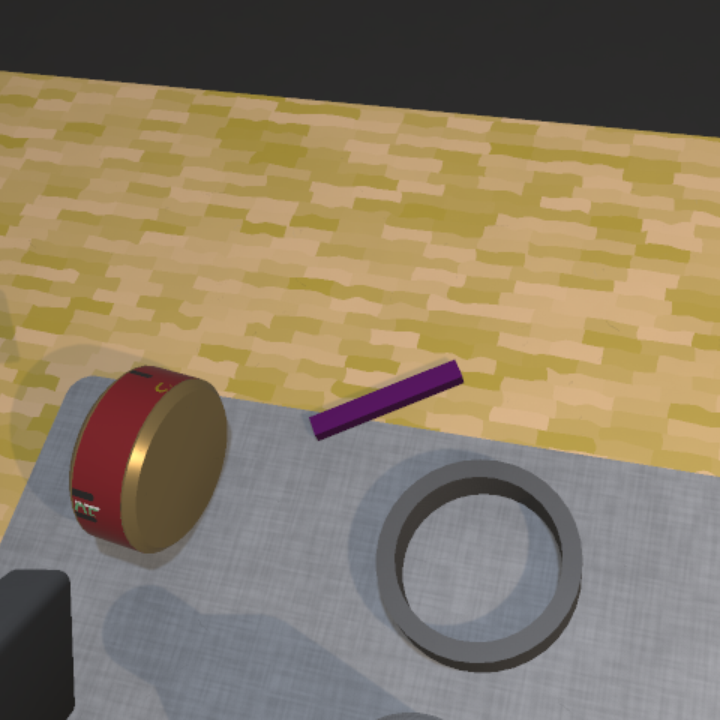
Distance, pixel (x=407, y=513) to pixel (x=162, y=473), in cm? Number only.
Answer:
11.3
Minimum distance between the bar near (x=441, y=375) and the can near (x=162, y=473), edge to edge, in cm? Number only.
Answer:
4.2
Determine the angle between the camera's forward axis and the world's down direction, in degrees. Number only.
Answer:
30
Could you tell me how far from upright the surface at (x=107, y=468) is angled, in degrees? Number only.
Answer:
63
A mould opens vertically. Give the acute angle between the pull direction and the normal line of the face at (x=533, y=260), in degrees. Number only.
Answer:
0
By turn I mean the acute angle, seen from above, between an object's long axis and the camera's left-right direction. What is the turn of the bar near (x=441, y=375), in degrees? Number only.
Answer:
19
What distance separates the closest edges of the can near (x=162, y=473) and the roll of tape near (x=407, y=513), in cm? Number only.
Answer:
9.6
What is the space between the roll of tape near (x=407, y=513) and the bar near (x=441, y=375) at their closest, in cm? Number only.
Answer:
4.9
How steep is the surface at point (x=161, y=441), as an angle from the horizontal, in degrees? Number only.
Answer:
90
